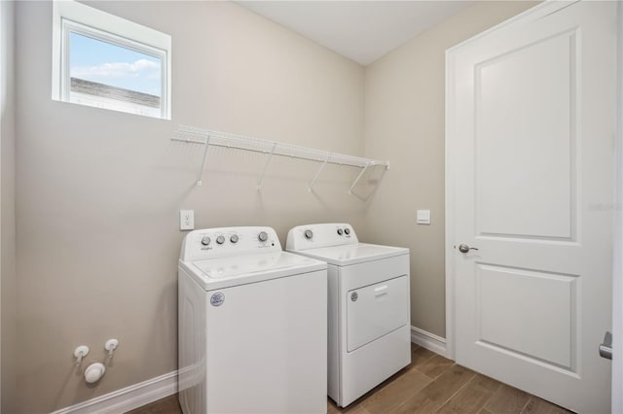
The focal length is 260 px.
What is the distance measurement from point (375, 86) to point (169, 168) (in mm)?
2043

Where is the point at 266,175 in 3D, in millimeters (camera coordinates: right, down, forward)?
(-349, -244, 2035)

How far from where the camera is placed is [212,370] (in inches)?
42.3

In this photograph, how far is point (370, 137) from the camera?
8.72 feet

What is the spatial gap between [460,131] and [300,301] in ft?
5.40

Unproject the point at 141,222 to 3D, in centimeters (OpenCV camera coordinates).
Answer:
(-99, 9, 153)

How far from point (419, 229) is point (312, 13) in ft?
6.20

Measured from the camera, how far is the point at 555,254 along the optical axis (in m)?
1.52

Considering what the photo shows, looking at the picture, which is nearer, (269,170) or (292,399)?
(292,399)

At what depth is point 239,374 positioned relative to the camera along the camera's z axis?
1.14m

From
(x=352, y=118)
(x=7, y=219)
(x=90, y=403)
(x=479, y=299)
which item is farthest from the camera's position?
(x=352, y=118)

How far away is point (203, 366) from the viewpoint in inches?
43.0

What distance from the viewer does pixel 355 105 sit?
2664 mm

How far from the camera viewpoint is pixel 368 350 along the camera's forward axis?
1596 millimetres

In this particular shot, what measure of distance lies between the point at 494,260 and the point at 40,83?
9.08ft

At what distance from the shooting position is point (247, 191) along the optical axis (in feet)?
6.36

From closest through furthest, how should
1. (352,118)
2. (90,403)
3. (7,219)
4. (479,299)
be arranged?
(7,219) < (90,403) < (479,299) < (352,118)

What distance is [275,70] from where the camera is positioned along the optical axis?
2.10m

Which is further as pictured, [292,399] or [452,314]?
[452,314]

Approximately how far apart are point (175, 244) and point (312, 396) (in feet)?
3.83

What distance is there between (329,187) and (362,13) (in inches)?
54.0

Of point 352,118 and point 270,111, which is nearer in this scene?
point 270,111

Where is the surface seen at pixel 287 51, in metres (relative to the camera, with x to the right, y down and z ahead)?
(-0.20, -1.28, 2.16)
